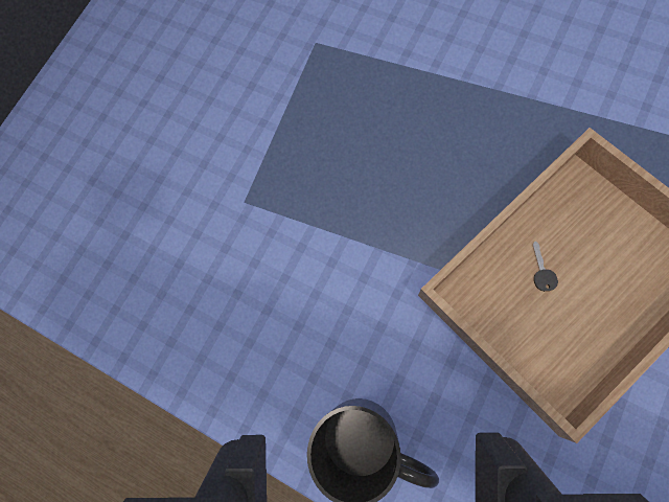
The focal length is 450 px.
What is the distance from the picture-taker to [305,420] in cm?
45.3

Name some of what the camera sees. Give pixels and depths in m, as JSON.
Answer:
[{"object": "tray", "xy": [594, 294], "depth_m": 0.452}, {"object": "key", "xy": [544, 273], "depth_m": 0.459}, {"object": "mug", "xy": [361, 455], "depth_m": 0.436}]

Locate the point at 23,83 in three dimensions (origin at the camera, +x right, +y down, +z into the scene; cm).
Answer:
(-40.1, -21.6, 58.6)

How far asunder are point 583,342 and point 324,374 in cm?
25.7

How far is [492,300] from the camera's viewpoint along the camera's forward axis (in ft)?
1.513

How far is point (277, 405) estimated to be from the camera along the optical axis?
18.11 inches

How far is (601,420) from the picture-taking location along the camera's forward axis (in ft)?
1.399

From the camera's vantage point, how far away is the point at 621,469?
41.5 cm

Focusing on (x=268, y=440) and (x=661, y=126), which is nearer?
(x=268, y=440)

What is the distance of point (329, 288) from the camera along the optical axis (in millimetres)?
485

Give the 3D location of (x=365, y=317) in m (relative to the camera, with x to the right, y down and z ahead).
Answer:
(0.032, 0.069, 0.473)

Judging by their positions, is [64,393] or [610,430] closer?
[610,430]

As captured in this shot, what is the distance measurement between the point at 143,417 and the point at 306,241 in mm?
1192

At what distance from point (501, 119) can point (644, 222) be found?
182 mm

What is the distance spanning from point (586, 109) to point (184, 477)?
4.570 feet

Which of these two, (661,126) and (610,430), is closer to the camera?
(610,430)

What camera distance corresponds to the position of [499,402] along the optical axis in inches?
17.30

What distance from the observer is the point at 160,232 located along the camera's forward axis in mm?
522
